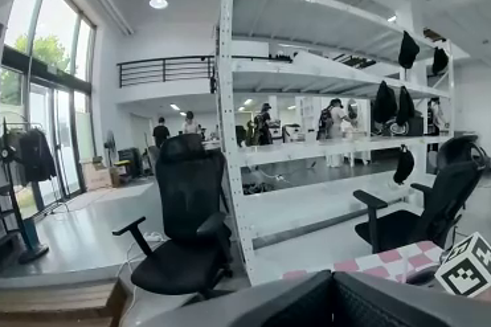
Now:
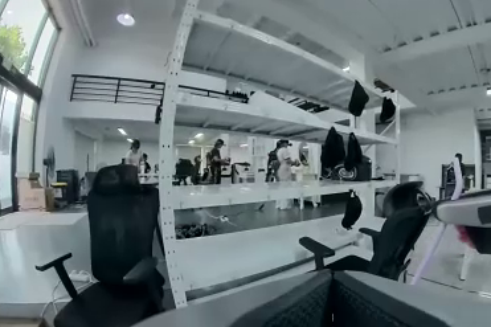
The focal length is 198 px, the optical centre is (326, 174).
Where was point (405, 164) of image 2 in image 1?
[460, 119]
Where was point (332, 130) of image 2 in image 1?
[383, 84]
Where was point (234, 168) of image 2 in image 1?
[285, 130]
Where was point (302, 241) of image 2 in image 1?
[356, 194]
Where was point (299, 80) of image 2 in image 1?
[345, 35]
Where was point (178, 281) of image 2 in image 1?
[245, 230]
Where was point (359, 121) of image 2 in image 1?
[410, 73]
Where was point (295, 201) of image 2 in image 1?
[345, 159]
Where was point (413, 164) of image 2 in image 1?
[469, 119]
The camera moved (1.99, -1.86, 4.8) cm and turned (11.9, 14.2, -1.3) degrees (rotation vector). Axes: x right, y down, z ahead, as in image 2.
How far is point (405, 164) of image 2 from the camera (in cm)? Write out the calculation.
Same point in image 1: (460, 119)
Lens distortion: too large to triangulate
Estimated depth ≈ 530.1 cm
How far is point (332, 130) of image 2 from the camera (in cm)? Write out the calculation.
Same point in image 1: (383, 84)
Lens distortion: too large to triangulate
Estimated depth ≈ 123.5 cm
